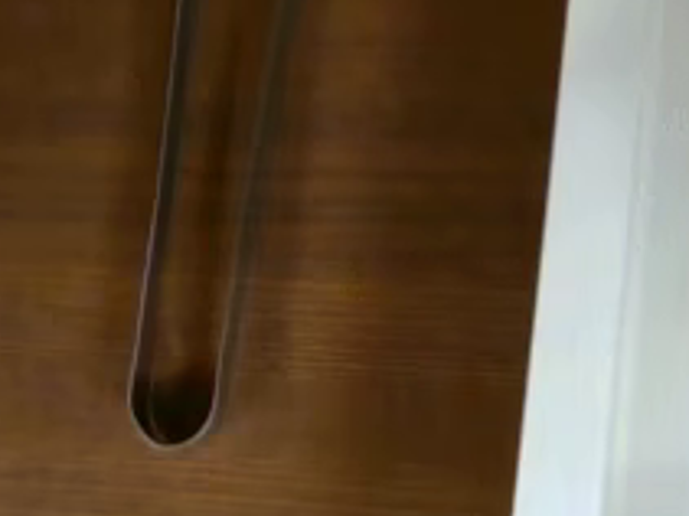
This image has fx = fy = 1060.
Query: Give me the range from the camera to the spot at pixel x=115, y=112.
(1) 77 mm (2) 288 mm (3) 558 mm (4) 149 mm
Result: (2)
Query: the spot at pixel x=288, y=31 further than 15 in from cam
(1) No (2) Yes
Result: (1)
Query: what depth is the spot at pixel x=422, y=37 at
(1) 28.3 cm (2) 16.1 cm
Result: (1)
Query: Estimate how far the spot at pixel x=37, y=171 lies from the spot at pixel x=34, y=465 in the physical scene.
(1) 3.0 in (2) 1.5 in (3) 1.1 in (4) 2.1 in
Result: (1)
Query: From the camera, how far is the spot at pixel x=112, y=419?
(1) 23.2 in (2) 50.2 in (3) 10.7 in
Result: (3)
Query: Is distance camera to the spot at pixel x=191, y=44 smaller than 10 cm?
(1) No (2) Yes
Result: (1)
